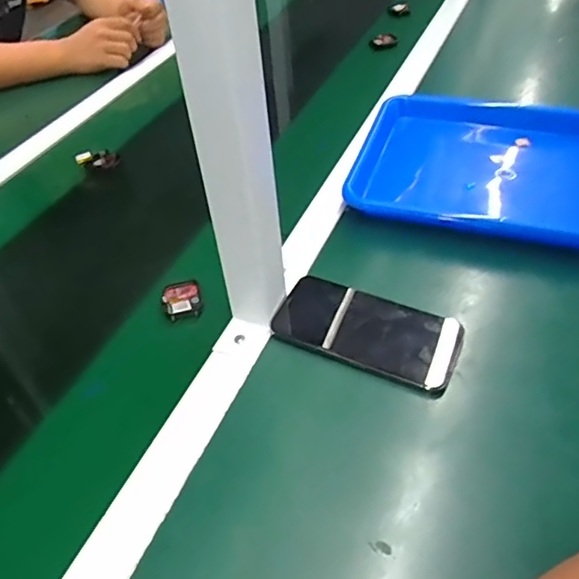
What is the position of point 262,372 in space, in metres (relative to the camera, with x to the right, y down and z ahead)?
(-0.023, 0.070, 0.470)

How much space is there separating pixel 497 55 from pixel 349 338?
1.154 meters

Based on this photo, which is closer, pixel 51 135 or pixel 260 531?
pixel 260 531

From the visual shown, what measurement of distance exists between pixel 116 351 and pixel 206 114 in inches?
9.31

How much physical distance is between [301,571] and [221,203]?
0.864 ft

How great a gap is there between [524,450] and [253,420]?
20.6 cm

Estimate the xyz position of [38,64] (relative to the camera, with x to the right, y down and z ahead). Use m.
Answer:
(-0.394, -0.353, 0.868)

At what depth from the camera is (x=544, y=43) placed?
1.208m

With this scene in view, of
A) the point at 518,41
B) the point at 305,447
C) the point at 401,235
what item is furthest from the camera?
the point at 518,41

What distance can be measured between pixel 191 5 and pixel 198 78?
0.143 ft

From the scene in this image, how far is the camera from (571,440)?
0.414m

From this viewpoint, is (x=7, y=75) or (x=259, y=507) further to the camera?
(x=7, y=75)

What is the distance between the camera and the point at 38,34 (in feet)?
3.724

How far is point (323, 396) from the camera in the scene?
450mm

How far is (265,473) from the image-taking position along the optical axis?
0.412m

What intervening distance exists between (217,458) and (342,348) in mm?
139

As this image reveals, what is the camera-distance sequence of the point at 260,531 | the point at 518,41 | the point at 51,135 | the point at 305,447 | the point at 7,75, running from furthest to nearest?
1. the point at 518,41
2. the point at 7,75
3. the point at 51,135
4. the point at 305,447
5. the point at 260,531

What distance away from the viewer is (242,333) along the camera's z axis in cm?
49.4

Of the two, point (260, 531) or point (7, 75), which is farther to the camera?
point (7, 75)

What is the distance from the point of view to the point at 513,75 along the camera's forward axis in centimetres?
135.3

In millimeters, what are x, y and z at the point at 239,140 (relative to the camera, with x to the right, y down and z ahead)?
(-34, -101, 373)

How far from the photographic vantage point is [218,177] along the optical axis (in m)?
0.400

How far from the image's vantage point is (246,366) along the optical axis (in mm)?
472
